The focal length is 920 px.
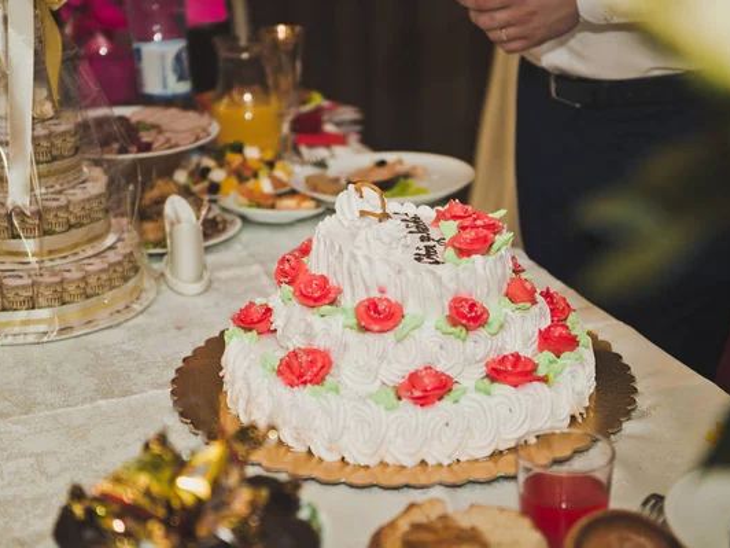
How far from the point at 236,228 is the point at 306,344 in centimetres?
104

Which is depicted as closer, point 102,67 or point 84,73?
point 84,73

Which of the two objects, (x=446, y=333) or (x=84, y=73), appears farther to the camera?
(x=84, y=73)

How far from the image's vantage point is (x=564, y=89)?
2474 mm

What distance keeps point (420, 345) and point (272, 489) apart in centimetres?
40

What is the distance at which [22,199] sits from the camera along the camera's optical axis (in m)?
1.77

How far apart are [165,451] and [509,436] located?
55 centimetres

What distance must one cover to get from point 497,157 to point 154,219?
225 cm

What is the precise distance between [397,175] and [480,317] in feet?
4.29

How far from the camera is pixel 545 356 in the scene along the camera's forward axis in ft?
4.78

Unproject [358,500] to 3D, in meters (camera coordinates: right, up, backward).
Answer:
(-0.01, -0.31, -1.28)

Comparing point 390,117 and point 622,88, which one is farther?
point 390,117

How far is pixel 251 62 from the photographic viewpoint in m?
2.87

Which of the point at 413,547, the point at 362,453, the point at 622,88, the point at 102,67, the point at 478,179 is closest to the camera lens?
the point at 413,547

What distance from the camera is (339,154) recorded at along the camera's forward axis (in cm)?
304

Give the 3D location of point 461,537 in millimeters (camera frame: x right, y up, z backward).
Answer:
(109, -296, -1036)

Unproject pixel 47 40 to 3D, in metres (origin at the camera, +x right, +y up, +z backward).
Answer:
(-0.62, 0.46, -1.80)

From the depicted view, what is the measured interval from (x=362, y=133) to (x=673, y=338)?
3.43 meters

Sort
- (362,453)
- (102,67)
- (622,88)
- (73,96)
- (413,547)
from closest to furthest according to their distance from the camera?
(413,547) < (362,453) < (73,96) < (622,88) < (102,67)

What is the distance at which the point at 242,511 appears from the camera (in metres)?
1.00

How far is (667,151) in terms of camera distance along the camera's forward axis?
483 millimetres

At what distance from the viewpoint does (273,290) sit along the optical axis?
6.95 feet

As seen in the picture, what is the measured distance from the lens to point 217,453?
39.4 inches
